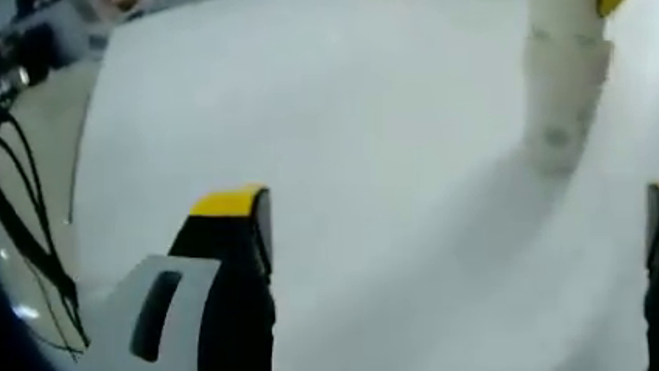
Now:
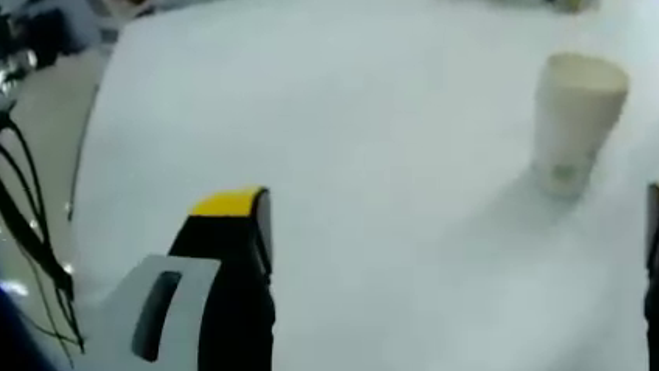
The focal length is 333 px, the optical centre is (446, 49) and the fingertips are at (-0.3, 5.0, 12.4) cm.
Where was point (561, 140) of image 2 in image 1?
[550, 105]
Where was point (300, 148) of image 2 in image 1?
[293, 139]
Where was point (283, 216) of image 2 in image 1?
[282, 216]
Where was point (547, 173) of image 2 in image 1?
[539, 140]
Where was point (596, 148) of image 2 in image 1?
[586, 112]
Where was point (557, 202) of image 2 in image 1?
[549, 178]
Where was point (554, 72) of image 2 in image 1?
[537, 40]
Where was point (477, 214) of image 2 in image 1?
[470, 199]
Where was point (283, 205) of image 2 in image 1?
[281, 203]
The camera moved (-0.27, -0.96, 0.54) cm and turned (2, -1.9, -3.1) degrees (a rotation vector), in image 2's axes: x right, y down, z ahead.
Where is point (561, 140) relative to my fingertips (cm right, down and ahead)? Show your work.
Match in image 1: (550, 105)
Lens distortion: too large to triangulate
Estimated depth ≈ 22.9 cm
Right of the camera ≈ 8.5 cm
Down from the camera ≈ 6.7 cm
From the fingertips = (right, down, depth) - fingertips = (8.5, 6.7, 22.9) - (-0.3, 5.0, 12.4) = (8.8, 1.7, 10.5) cm
Would the fingertips close on that exact spot? no
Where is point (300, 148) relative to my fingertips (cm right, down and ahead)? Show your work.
Match in image 1: (293, 139)
Lens distortion: too large to triangulate
Estimated depth ≈ 29.8 cm
Right of the camera ≈ -14.5 cm
Down from the camera ≈ 9.8 cm
From the fingertips = (right, down, depth) - fingertips = (-14.5, 9.8, 29.8) - (-0.3, 5.0, 12.4) = (-14.2, 4.8, 17.4) cm
Would the fingertips close on that exact spot? no
